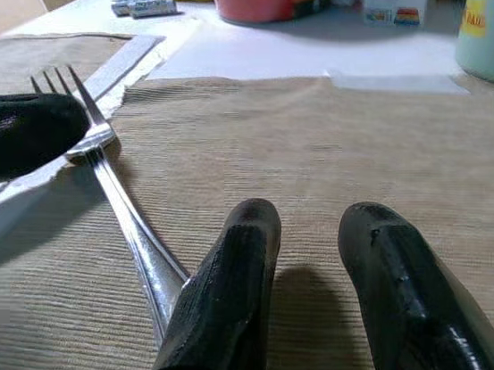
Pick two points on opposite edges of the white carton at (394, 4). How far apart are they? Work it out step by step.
Actual size ≈ 4.8 cm
Edge pixels: (363, 4), (427, 4)
Size in pixels = 427 − 363 = 64 px
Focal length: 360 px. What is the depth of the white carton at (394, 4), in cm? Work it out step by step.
Distance = focal length × actual size / size in pixels = 360 × 4.8 / 64 = 27.0 cm
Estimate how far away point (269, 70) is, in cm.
23.5
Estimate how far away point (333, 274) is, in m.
0.110
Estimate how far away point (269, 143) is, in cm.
16.8
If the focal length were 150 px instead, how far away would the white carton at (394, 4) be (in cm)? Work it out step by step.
Distance = focal length × actual size / size in pixels = 150 × 4.8 / 64 = 11.2 cm
